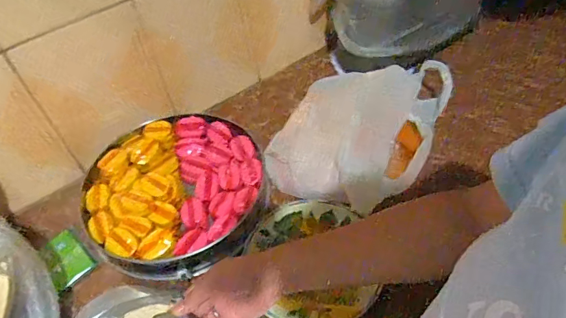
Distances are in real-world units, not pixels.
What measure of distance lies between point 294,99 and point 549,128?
1.899 ft

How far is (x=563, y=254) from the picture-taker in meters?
0.227

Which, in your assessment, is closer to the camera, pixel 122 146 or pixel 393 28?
pixel 122 146

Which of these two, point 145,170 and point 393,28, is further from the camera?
point 393,28

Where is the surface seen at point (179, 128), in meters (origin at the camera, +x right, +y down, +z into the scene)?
(-0.179, -0.052, 0.747)

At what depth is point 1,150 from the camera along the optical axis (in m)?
0.663

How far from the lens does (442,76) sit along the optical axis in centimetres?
75.5

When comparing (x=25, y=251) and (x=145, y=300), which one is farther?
(x=145, y=300)

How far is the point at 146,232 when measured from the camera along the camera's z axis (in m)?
0.637

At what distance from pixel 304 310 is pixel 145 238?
24.6cm

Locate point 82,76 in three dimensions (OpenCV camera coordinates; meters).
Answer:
(-0.320, -0.132, 0.689)

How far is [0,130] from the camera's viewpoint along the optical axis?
648 mm

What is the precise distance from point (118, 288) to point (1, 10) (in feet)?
1.323

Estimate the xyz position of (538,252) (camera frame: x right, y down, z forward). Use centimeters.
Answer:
(14.2, 5.2, 24.0)

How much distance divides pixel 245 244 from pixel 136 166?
22.6 cm

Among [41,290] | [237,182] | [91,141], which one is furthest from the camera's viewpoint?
[91,141]

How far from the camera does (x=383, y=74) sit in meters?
0.770

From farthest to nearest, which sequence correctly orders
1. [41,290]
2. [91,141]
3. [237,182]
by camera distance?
1. [91,141]
2. [237,182]
3. [41,290]

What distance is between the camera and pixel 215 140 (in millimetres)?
740

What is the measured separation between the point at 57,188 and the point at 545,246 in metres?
0.740

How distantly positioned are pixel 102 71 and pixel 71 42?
0.078m

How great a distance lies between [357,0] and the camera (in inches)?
30.12

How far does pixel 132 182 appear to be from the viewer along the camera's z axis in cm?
70.5
